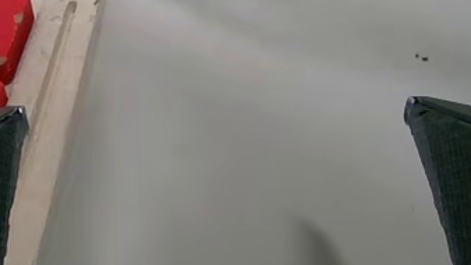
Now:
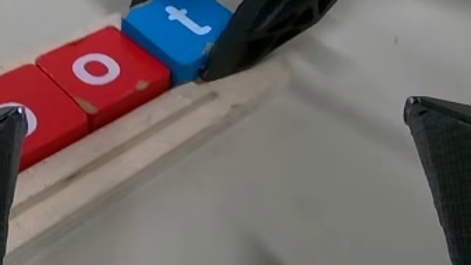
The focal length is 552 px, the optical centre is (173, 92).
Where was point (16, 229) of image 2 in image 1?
out of view
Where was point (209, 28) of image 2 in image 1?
moved
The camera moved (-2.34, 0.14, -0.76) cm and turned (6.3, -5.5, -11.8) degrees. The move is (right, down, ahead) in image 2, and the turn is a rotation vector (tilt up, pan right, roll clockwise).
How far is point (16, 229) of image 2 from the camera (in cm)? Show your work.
Same point in image 1: out of view, so can't triangulate
Depth ≈ 13.2 cm
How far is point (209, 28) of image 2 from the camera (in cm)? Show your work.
Same point in image 1: it moved, so can't triangulate
Depth ≈ 18.4 cm
